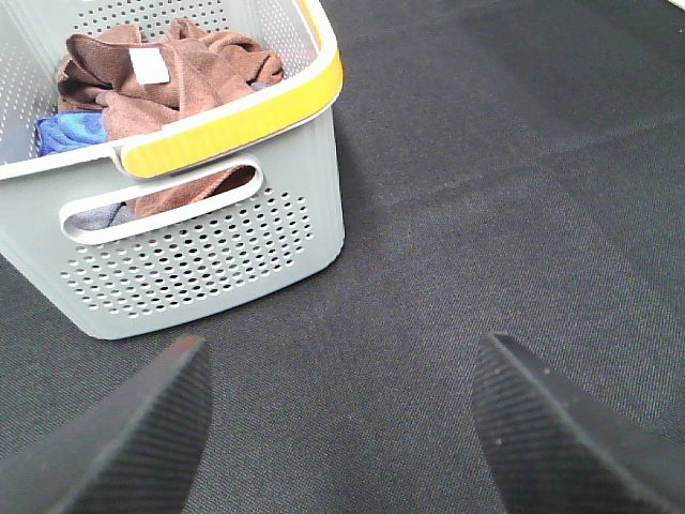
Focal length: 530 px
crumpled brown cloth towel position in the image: (183, 70)
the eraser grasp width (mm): no eraser in this image
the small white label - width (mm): 27
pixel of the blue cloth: (70, 131)
